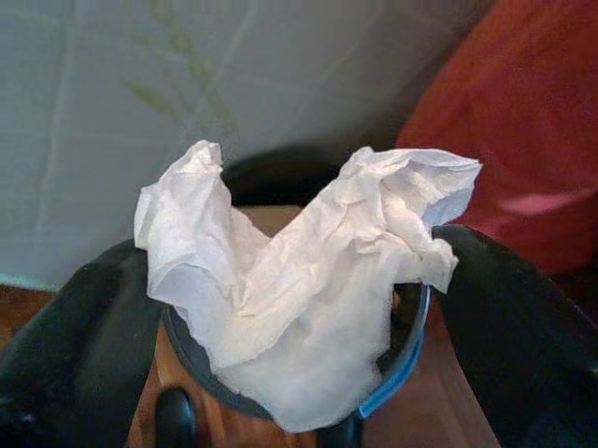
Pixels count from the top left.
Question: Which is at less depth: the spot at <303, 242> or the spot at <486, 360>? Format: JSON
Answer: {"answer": "spot at <486, 360>"}

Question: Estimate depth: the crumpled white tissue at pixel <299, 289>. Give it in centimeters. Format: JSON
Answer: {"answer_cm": 9.0}

